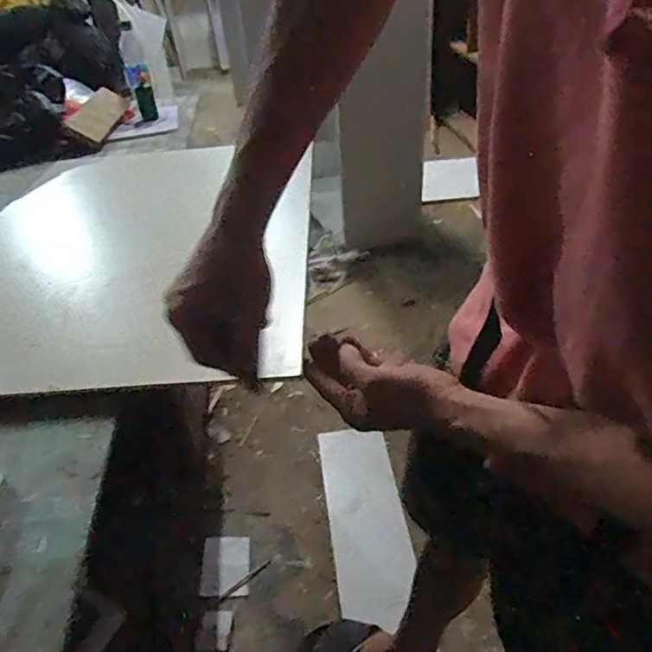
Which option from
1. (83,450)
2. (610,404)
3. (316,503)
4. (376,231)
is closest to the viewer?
(610,404)

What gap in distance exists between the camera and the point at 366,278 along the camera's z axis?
2.135 metres

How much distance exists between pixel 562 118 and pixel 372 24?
0.608ft

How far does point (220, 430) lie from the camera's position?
152.2 centimetres

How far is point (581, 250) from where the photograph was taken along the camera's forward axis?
28.1cm

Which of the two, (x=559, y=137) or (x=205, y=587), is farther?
(x=205, y=587)

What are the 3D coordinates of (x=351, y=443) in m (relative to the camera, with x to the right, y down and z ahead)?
(0.069, 0.317, 1.433)

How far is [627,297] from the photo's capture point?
267 millimetres

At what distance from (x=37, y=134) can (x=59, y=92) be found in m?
0.124

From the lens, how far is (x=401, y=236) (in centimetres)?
232.7

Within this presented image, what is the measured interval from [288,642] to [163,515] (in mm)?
439

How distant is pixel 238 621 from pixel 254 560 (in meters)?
0.140

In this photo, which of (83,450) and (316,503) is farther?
(316,503)

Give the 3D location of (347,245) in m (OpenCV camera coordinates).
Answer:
(0.090, -0.344, 2.250)

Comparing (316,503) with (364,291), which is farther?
(364,291)

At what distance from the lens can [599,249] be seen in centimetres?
26.7

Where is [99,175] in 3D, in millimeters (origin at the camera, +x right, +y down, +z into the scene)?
(-417, -276, 972)

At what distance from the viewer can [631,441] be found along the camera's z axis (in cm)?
33.3

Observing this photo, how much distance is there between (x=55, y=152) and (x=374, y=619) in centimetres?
118.9

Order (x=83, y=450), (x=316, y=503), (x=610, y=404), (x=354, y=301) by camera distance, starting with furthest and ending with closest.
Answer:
1. (x=354, y=301)
2. (x=316, y=503)
3. (x=83, y=450)
4. (x=610, y=404)

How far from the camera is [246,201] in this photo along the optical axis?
0.407 m

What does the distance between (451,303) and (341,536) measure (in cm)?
102.4

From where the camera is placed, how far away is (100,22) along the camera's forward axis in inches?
94.47
